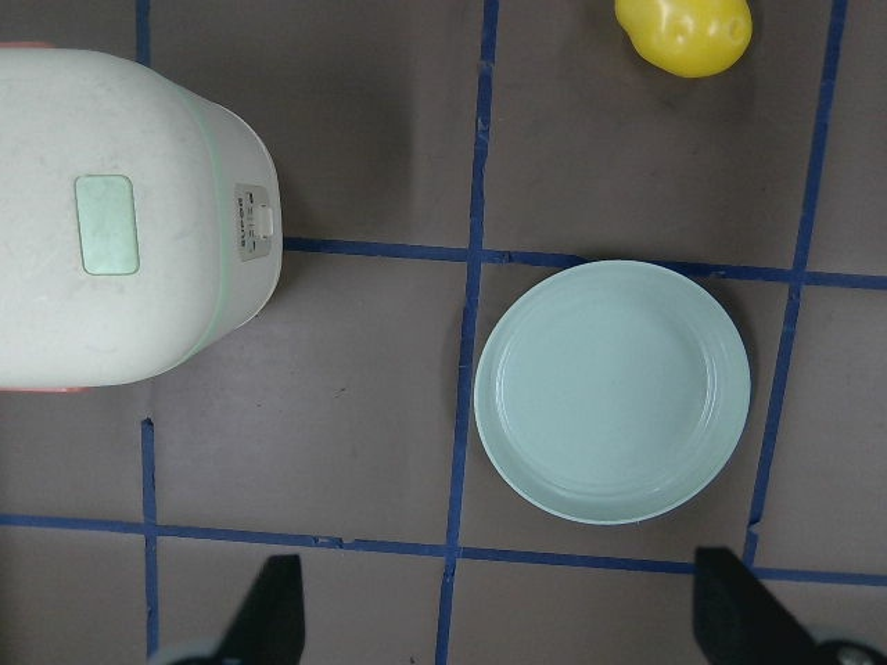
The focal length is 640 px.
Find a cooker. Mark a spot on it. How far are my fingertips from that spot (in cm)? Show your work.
Where the fingertips would meet: at (495, 569), depth ≈ 16.0 cm
Cooker: at (125, 220), depth ≈ 29.2 cm
Forward = object depth - fingertip depth = 29.2 - 16.0 = 13.2 cm
Right of the fingertips ≈ -16.0 cm
Down from the fingertips ≈ -10.9 cm
Total distance = √(forward² + right² + down²) = √(13.2² + (-16.0)² + (-10.9)²) = 23.4 cm
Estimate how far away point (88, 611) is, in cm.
53.7
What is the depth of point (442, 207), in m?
0.469
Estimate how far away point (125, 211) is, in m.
0.291
